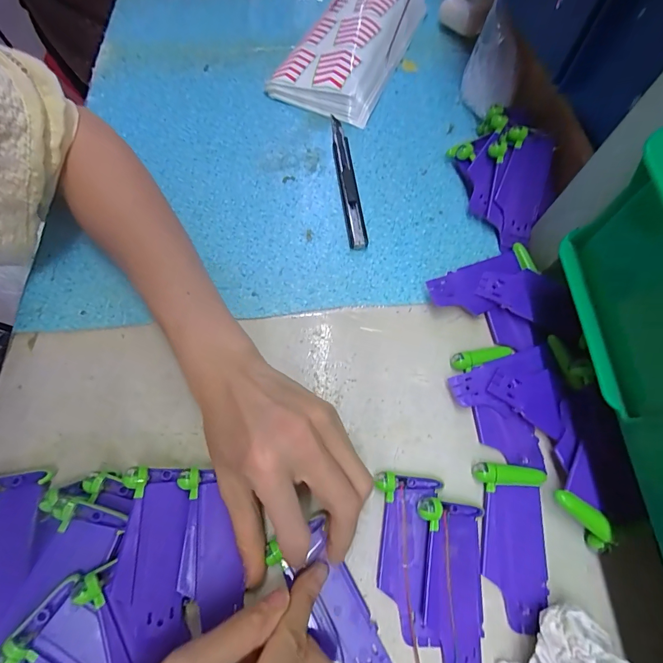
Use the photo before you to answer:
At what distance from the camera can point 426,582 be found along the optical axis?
21.5cm

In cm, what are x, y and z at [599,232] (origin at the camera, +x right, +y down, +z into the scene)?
(15.3, -5.6, 20.8)

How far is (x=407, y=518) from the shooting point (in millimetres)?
229

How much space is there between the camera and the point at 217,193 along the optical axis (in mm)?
325

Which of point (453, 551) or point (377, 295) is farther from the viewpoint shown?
point (377, 295)

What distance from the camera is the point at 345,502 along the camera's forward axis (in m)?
0.191

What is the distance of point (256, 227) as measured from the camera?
12.27 inches

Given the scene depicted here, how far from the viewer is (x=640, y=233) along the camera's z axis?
7.58 inches

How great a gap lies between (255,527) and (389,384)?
127 millimetres

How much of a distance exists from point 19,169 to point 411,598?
36.2 centimetres

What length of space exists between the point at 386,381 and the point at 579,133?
0.241 meters

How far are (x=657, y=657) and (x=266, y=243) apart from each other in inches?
15.08

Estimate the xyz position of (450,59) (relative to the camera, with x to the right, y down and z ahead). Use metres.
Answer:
(0.130, -0.297, 0.397)

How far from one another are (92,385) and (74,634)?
144 mm

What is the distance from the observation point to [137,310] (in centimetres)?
28.2

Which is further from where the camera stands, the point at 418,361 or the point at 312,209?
the point at 312,209

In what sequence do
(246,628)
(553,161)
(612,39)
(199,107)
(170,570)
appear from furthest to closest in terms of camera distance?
(199,107), (553,161), (612,39), (170,570), (246,628)

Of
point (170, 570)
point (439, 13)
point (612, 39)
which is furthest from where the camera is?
point (439, 13)

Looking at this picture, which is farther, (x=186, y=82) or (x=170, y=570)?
(x=186, y=82)

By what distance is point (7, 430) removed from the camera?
9.82 inches

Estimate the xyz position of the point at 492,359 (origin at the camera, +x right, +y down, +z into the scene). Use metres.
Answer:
(0.116, 0.020, 0.262)

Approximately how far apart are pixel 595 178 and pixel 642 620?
0.285 metres

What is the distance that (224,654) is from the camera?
0.167 metres
